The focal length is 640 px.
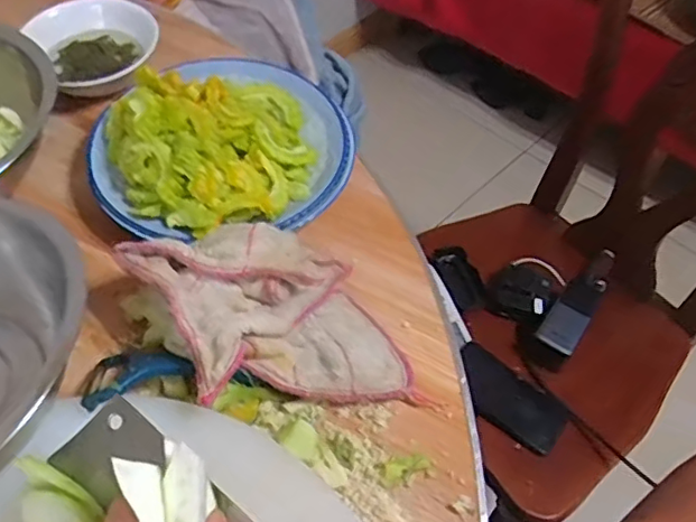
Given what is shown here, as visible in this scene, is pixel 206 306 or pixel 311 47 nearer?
pixel 206 306

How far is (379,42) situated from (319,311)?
1.387 metres

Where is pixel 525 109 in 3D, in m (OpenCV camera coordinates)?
(0.448, -0.384, 1.607)

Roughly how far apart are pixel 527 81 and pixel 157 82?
3.753ft

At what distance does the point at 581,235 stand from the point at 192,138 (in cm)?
64.2

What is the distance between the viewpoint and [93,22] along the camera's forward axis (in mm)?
695

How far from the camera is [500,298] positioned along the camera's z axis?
34.84 inches

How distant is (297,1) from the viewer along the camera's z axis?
1069mm

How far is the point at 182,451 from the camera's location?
0.309m

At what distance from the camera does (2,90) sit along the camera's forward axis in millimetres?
647

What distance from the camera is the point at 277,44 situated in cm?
102.3

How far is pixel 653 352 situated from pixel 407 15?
3.624ft

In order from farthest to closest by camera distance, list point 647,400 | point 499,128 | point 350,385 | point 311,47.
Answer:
1. point 499,128
2. point 311,47
3. point 647,400
4. point 350,385

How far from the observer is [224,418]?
0.446 metres

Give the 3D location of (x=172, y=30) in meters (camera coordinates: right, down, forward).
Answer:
(-0.210, -0.274, 0.756)

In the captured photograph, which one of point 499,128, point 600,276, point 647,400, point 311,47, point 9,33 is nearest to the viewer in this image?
point 9,33

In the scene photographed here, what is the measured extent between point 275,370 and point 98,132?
29.5cm

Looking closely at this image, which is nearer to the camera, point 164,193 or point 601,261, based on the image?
point 164,193

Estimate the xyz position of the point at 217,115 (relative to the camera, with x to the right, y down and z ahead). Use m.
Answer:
(-0.115, -0.129, 0.563)

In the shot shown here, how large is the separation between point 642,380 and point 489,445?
0.218 m

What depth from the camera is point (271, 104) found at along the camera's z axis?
61.8 centimetres

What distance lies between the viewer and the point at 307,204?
0.565m

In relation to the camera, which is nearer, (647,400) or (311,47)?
(647,400)
